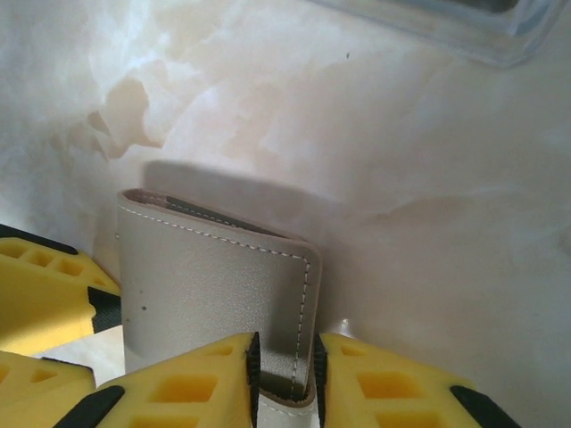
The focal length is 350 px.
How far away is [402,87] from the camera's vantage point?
0.08 m

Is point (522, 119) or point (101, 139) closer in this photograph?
point (522, 119)

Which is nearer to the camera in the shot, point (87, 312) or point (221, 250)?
point (221, 250)

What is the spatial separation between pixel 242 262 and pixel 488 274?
0.06 m

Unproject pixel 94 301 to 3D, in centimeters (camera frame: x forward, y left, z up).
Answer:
(14.9, 8.2, -3.6)

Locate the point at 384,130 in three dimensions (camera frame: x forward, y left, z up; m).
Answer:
(0.083, -0.024, 0.021)

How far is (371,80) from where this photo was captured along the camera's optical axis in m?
0.08

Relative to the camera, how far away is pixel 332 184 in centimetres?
9.3

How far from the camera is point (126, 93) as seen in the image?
129mm

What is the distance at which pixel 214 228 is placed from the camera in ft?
0.32

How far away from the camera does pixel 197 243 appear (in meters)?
0.10

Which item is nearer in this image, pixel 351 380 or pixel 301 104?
pixel 351 380

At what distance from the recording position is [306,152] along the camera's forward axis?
0.10 m

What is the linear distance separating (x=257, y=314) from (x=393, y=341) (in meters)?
0.04

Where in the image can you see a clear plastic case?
(464, 21)

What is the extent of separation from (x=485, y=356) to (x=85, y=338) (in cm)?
19.3

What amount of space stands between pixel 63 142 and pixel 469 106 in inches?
6.51

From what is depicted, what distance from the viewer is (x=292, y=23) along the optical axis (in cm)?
9.0
